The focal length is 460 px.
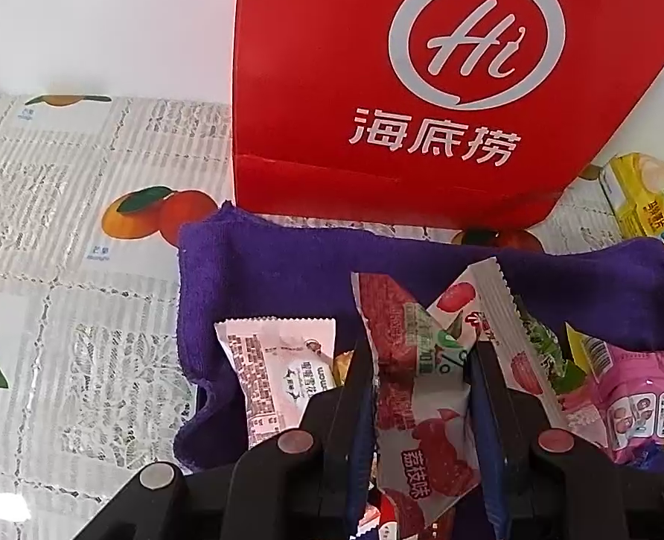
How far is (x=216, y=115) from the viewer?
348 millimetres

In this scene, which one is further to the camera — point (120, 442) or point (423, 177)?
point (423, 177)

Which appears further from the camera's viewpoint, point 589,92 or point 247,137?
point 247,137

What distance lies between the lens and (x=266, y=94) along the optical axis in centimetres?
21.9

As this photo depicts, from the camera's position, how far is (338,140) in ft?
0.799

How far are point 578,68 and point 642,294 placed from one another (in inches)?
7.48

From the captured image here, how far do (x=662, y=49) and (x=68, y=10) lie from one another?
40.1 cm

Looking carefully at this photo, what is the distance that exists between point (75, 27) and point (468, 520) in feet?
1.396

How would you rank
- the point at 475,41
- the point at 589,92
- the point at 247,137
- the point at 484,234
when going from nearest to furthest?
the point at 475,41
the point at 589,92
the point at 247,137
the point at 484,234

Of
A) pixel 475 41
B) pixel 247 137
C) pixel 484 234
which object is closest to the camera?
pixel 475 41

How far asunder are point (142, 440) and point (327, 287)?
0.135 m

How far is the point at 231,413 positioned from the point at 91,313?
0.377ft

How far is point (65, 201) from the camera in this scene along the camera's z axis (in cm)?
28.1

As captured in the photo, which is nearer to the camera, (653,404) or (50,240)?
(653,404)

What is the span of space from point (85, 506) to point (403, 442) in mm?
182

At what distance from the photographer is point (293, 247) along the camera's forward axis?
0.835ft

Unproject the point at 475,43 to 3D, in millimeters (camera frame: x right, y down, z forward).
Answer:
(62, -103, 182)

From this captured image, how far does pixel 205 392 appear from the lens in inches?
7.91

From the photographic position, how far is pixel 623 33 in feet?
0.547

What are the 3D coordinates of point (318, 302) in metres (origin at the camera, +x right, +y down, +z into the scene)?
(-0.008, 0.018, 0.259)

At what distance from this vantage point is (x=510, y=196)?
0.280m

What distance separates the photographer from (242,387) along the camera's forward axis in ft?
0.672

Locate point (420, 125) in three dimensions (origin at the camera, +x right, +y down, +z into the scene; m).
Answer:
(0.045, -0.076, 0.230)
